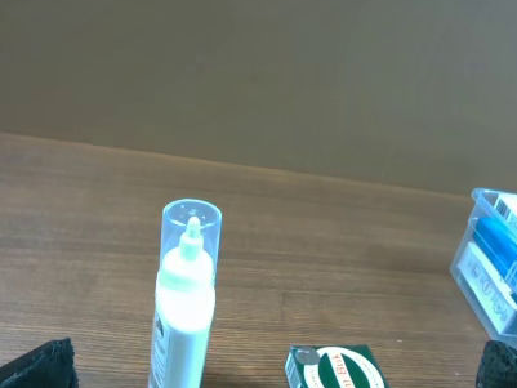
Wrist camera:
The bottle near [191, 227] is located 11.0 cm from the end effector's fingertips.
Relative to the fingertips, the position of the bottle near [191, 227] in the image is higher.
